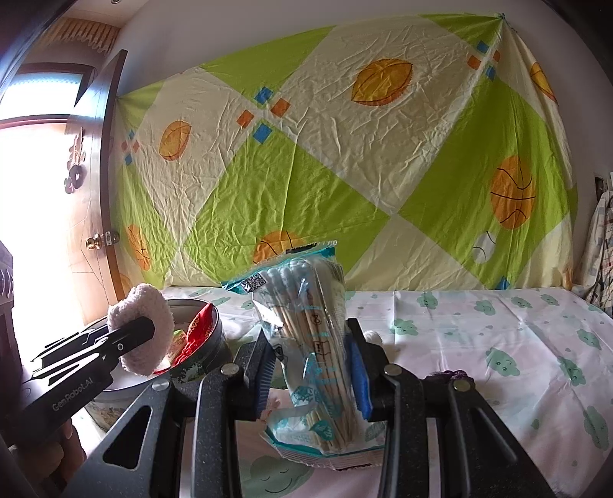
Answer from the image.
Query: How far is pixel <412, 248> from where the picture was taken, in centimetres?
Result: 45.9 centimetres
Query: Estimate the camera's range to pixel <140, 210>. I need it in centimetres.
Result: 62.0 centimetres
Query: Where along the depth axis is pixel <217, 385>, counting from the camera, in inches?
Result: 2.6 inches
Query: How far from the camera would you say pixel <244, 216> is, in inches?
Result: 20.4 inches
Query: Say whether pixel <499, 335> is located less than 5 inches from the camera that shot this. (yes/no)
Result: no
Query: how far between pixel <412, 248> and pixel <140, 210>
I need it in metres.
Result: 0.804 metres
